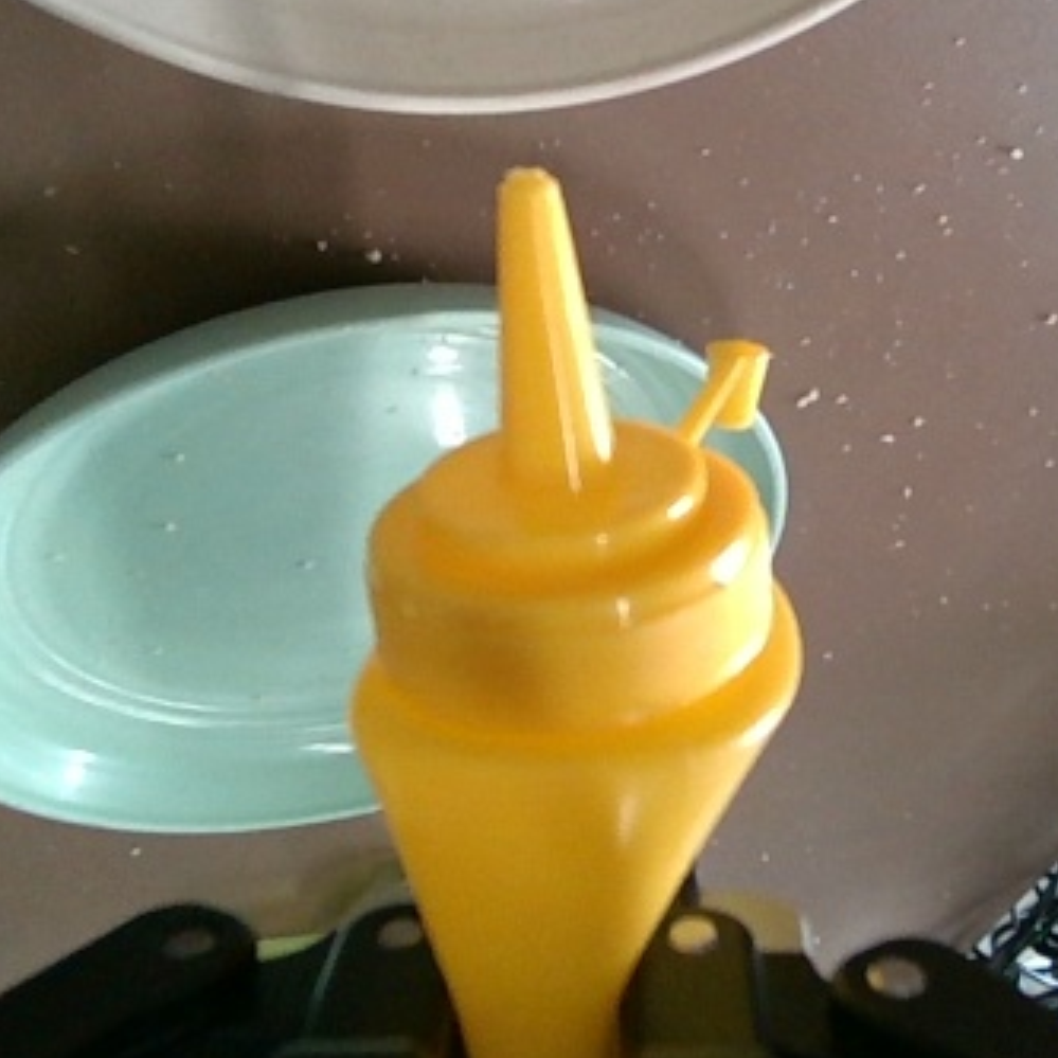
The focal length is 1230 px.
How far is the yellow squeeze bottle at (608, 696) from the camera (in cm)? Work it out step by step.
Real span ≈ 3.7 cm
Endpoints: (371, 608), (755, 751)
Span in pixels = sqrt((755 - 371)^2 + (751 - 608)^2) = 410 px
Distance = focal length * real span / span in pixels = 1230 * 3.7 / 410 = 11.1 cm
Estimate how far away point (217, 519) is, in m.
0.27
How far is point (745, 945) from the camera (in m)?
0.12
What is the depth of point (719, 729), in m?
0.11
